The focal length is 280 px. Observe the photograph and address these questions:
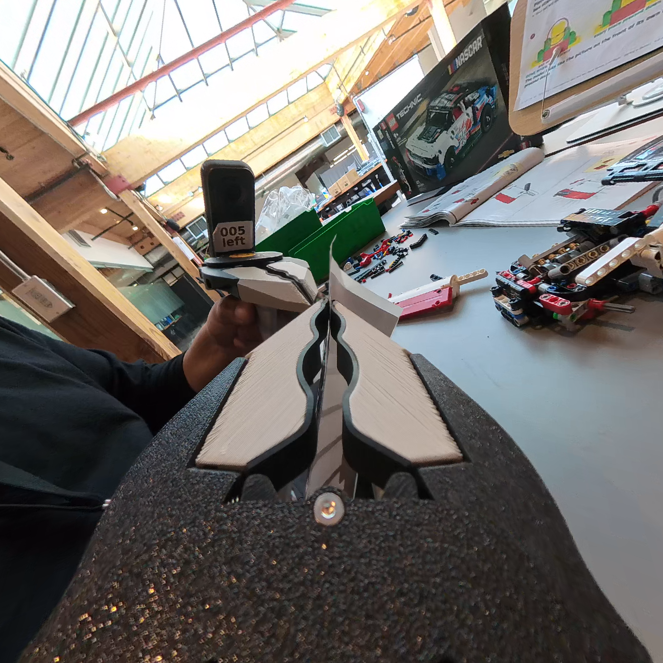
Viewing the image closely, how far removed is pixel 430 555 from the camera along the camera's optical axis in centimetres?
4.6

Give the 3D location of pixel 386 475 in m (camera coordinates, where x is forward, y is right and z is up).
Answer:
(0.069, 0.014, -0.036)

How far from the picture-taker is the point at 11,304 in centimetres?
330.9

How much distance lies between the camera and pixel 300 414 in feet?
0.246

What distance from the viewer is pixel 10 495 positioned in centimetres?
18.1

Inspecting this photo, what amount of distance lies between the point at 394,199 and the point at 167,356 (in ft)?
3.458

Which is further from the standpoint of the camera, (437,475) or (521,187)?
(521,187)

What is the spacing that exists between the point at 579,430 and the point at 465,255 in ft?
0.998

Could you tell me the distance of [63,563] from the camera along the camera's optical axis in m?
0.178

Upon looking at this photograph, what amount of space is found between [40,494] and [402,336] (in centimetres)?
33.4

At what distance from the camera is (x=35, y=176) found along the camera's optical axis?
3.917 metres

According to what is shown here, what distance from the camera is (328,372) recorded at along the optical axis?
0.477 feet

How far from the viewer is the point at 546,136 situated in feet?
2.106

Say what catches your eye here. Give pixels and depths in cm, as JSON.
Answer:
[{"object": "open instruction booklet", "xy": [520, 193], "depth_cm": 44.0}, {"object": "table", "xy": [502, 394], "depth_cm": 19.6}]

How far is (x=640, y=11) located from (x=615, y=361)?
20.82 inches

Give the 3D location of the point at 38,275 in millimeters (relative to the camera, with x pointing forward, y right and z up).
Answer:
(813, -857, 165)

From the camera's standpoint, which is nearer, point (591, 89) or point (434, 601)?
point (434, 601)

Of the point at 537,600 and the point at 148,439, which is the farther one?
the point at 148,439
